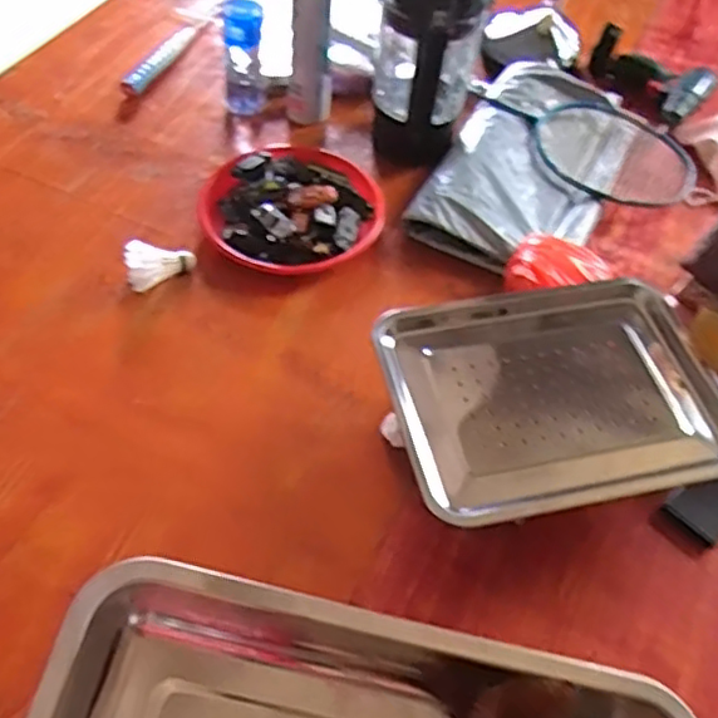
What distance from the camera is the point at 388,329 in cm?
82.9

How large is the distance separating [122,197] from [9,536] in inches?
20.72

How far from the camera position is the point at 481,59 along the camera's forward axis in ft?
4.489

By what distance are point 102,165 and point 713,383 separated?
2.895 ft

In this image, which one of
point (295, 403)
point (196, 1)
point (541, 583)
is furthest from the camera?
point (196, 1)

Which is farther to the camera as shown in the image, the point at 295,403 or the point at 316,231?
the point at 316,231

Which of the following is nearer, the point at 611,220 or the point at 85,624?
the point at 85,624

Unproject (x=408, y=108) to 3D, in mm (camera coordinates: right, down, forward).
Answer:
(72, -365, 1090)

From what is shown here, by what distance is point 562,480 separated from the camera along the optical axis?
74.0 centimetres

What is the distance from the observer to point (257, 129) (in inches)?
47.45

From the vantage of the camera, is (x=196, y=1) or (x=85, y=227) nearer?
(x=85, y=227)

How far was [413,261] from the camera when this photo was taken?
3.400ft

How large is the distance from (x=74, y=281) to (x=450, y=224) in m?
0.506

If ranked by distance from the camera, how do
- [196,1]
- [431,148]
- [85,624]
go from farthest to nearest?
1. [196,1]
2. [431,148]
3. [85,624]

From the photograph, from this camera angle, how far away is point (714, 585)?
78.8 centimetres

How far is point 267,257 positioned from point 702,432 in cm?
55.3

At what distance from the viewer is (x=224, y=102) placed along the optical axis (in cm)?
117.9

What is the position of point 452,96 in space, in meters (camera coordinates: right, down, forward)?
(0.135, -0.381, 1.085)

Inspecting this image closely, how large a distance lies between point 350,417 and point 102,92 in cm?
75.5

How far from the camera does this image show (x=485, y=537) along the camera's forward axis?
0.794 m

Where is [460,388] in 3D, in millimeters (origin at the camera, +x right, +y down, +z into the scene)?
(110, 32, 822)

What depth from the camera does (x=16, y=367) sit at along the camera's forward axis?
2.896 feet

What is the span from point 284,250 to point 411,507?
384 mm
